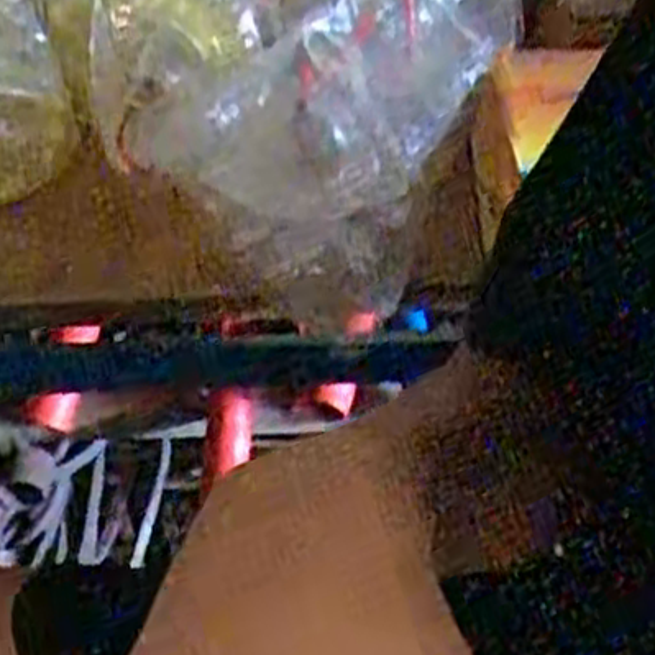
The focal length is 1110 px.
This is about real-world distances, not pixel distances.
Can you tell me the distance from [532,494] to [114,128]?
0.255m

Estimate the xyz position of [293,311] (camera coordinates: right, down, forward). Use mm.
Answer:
(-16, -8, 517)

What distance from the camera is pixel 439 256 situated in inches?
20.97

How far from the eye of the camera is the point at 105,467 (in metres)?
0.957

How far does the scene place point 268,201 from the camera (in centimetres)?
47.8

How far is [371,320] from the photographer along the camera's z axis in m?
0.531

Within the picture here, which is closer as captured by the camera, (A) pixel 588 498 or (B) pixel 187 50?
(A) pixel 588 498

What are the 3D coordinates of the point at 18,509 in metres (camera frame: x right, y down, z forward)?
(-0.254, 0.150, 0.921)

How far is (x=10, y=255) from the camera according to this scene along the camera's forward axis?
52.7 centimetres

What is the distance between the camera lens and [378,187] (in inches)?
19.58

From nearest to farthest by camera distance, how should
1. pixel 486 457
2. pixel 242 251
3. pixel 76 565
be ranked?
pixel 486 457 → pixel 242 251 → pixel 76 565

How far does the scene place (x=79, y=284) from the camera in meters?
0.526

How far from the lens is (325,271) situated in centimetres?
50.8

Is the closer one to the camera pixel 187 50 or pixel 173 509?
pixel 187 50

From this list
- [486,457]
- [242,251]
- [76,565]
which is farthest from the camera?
[76,565]

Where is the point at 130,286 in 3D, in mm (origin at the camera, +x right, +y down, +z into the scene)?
(-94, -20, 527)

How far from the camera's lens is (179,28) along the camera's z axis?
1.661ft

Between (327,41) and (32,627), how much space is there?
671 mm

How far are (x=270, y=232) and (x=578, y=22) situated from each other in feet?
0.647

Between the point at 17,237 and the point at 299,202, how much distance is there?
0.477 feet

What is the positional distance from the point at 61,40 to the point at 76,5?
0.017 meters

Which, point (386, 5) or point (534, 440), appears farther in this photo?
point (386, 5)

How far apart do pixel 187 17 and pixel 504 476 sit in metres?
0.261
